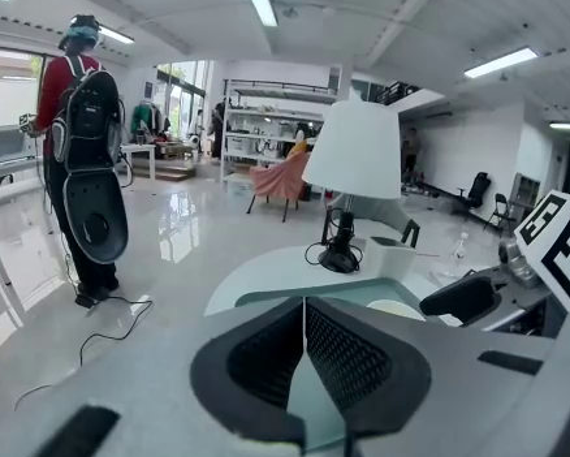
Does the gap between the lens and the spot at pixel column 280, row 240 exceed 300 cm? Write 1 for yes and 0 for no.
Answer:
0
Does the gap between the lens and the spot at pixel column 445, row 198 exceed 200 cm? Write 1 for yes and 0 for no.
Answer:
1
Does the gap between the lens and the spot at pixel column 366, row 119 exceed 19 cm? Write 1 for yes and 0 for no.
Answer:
1
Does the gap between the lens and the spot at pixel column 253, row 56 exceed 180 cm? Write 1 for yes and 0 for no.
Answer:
1
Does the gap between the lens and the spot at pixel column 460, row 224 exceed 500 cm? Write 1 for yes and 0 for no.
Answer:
0
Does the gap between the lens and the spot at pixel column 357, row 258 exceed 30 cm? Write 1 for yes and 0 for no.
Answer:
1
